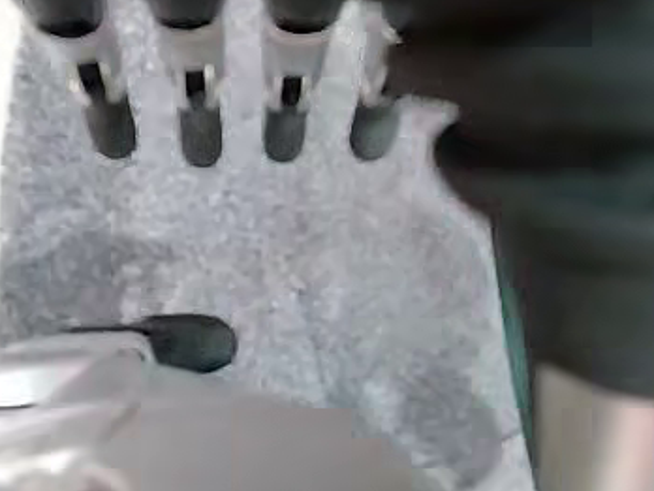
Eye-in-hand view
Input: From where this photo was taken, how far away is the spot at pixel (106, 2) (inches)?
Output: 3.7
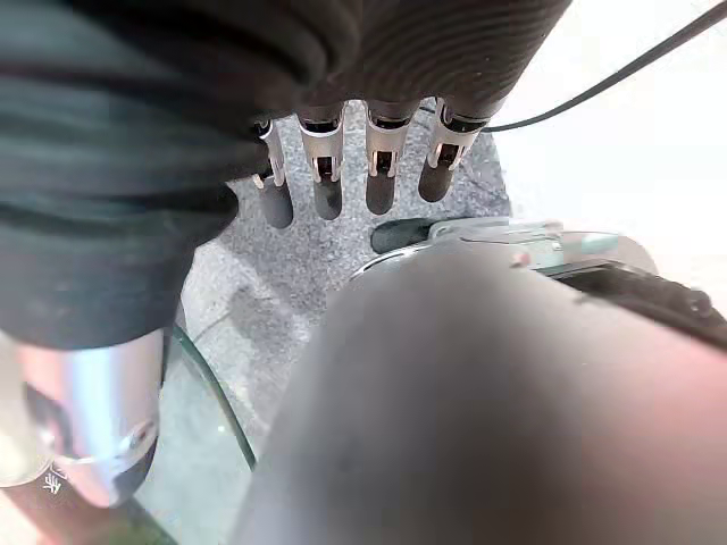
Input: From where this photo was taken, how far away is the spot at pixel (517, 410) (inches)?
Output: 4.5
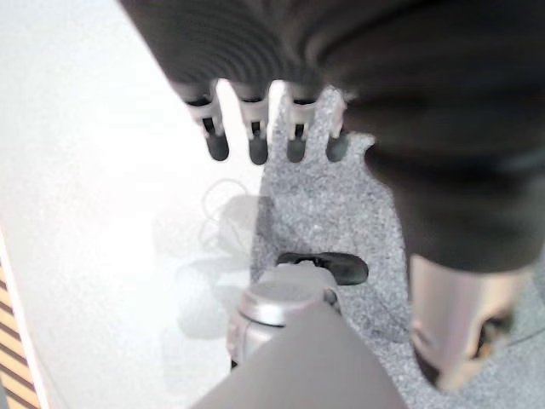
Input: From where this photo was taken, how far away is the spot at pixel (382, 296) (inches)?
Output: 23.7
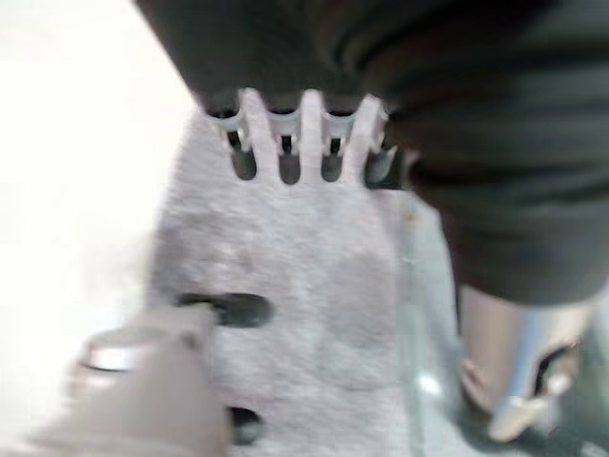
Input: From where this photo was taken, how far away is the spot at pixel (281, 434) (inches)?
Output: 25.2
